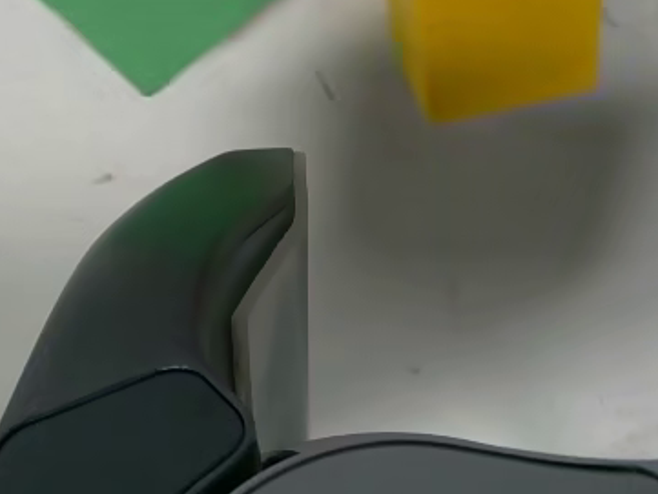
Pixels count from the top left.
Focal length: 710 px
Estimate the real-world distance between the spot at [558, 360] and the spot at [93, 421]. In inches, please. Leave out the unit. 9.8
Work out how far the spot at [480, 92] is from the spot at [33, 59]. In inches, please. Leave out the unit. 4.6
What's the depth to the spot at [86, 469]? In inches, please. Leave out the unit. 2.6
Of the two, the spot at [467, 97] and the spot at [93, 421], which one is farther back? spot at [467, 97]
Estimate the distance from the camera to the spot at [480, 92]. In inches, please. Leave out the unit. 6.6
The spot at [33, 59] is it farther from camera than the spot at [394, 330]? No
